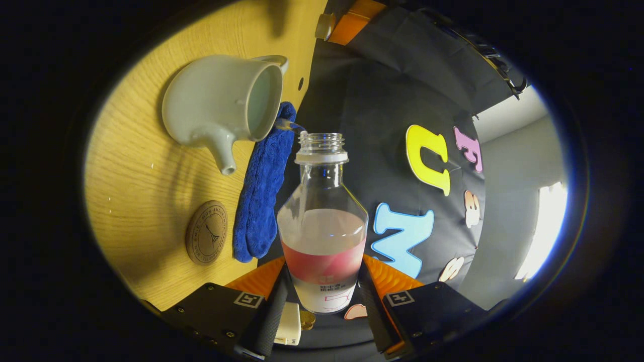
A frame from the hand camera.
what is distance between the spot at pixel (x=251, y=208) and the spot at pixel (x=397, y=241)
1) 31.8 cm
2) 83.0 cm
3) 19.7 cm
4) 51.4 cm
4) 51.4 cm
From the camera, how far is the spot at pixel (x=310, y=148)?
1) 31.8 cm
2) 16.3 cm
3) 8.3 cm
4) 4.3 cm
3) 8.3 cm
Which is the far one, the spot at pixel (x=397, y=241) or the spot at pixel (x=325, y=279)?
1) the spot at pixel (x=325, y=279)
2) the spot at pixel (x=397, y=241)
2) the spot at pixel (x=397, y=241)
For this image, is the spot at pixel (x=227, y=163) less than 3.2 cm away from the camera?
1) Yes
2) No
2) No
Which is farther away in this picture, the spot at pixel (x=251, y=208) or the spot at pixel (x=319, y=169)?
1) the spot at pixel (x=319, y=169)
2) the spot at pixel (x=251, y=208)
2) the spot at pixel (x=251, y=208)
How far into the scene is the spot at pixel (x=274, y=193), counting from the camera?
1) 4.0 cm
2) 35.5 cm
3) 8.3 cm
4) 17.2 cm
2) 35.5 cm
